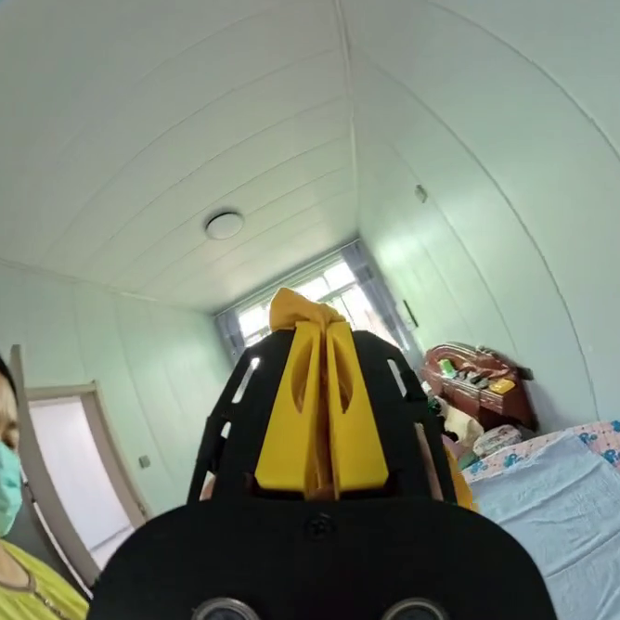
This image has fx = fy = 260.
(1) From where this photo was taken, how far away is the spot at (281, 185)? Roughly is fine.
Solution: The depth is 2.4 m.
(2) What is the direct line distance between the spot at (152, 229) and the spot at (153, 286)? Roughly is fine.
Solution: Best guess: 1.0 m.
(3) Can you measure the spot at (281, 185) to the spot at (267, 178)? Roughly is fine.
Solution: Estimated: 0.2 m.
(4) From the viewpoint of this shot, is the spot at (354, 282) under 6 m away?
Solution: Yes
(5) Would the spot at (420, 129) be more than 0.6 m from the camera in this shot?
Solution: Yes
